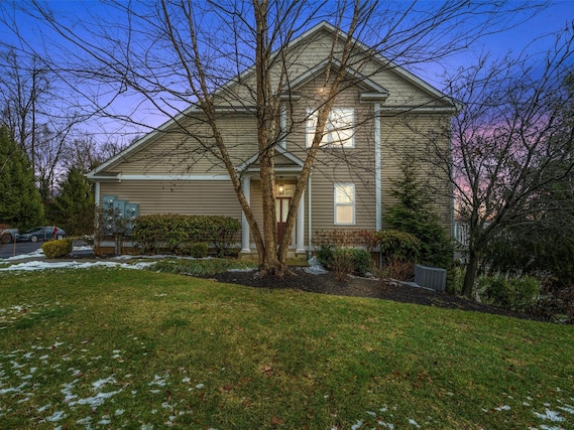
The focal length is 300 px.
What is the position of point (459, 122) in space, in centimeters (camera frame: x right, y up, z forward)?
(425, 229, 748)

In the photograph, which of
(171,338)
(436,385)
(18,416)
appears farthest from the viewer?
(171,338)

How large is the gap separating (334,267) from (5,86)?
7.74 metres

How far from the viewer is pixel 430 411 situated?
2399mm

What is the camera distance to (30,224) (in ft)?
80.8

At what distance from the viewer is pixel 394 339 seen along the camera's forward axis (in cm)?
384

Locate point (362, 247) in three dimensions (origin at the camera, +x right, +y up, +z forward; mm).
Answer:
(2789, -1199, 11121)

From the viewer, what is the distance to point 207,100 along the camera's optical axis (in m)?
5.78

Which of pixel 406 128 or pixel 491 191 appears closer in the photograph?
pixel 491 191

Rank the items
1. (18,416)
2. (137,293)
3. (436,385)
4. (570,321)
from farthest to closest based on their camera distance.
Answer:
(570,321) → (137,293) → (436,385) → (18,416)

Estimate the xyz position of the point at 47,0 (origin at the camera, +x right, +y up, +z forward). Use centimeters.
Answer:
(-330, 296, 405)

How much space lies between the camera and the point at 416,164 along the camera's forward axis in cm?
1110

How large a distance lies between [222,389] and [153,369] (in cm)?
77

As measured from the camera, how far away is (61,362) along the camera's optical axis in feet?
9.68

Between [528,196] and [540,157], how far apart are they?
83cm

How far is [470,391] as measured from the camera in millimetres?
2736

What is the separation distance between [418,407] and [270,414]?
1.20 metres

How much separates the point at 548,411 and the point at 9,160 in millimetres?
6784

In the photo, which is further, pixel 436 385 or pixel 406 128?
pixel 406 128

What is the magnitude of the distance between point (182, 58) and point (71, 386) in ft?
16.5

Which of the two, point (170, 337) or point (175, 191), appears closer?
point (170, 337)

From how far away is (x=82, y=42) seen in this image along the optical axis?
4331mm

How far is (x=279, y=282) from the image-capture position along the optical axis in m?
6.32
